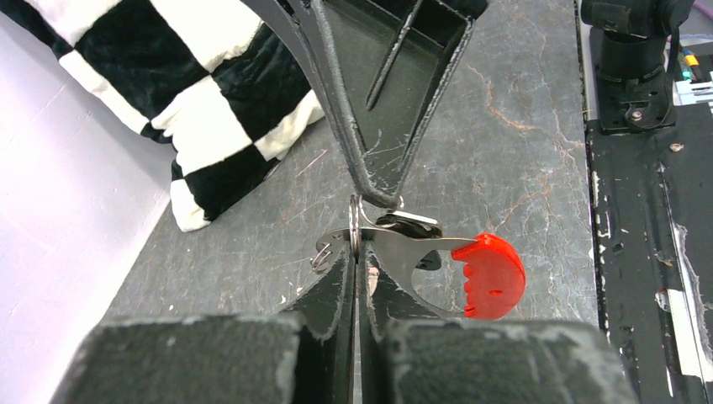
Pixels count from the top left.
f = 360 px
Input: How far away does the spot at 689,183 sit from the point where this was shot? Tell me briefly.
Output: Around 35.3 centimeters.
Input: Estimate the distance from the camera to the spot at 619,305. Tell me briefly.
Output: Looks like 32.5 centimeters.
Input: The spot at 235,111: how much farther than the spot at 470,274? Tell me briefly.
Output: Something like 36.5 centimeters.
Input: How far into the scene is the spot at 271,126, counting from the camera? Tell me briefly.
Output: Depth: 56.5 centimeters.
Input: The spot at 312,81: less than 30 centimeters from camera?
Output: Yes.
